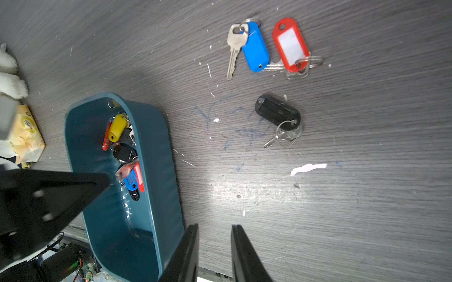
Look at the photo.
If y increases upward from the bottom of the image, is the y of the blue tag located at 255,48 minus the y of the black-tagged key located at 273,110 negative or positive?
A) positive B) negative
A) positive
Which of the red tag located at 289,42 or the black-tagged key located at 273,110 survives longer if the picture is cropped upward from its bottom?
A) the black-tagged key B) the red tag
B) the red tag
